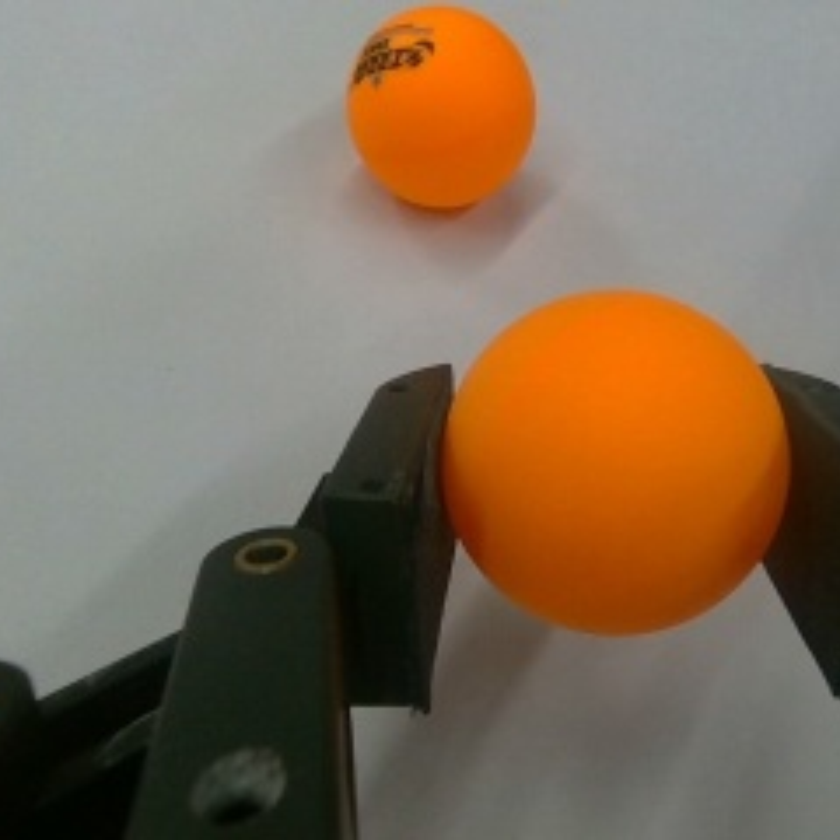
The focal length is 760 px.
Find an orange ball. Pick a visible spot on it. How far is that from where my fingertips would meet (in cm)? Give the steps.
Where the fingertips would meet: at (592, 433), depth ≈ 11.2 cm
Orange ball: at (614, 435), depth ≈ 8.1 cm
Forward = object depth - fingertip depth = 8.1 - 11.2 = -3.1 cm
Right of the fingertips ≈ 0.0 cm
Down from the fingertips ≈ 0.0 cm
Distance = sqrt(forward^2 + right^2 + down^2) = sqrt((-3.1)^2 + 0.0^2 + 0.0^2) = 3.1 cm
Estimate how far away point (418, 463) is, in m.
0.082
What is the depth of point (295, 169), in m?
0.174
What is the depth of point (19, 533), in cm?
12.4
